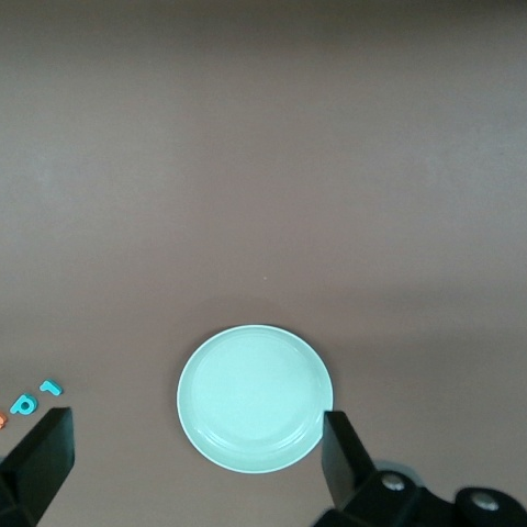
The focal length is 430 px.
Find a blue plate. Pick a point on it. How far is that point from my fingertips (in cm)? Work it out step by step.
Where the fingertips would meet: pixel (202, 419), depth ≈ 16.4 cm
Blue plate: pixel (255, 387), depth ≈ 56.0 cm
Ahead = object depth − fingertip depth = 56.0 − 16.4 = 39.6 cm
Right of the fingertips ≈ 4.4 cm
Down from the fingertips ≈ 10.1 cm
Total distance = √(ahead² + right² + down²) = √(39.6² + 4.4² + 10.1²) = 41.1 cm
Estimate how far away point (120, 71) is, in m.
0.520
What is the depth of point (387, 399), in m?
0.560
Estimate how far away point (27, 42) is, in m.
0.518
